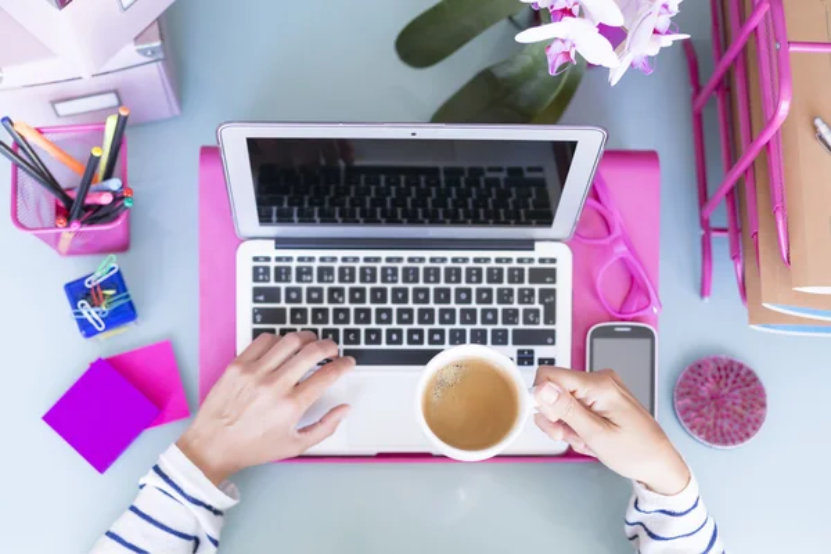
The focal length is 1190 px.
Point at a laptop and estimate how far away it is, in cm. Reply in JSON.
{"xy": [406, 254], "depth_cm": 104.5}
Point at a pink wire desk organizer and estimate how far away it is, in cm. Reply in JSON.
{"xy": [45, 207], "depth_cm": 102.7}
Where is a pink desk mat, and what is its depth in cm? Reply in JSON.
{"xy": [586, 259], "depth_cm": 107.3}
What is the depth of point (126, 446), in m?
1.047
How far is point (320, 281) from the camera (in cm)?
104.3
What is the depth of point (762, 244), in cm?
98.7
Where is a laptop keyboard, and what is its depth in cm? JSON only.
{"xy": [412, 305], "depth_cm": 104.2}
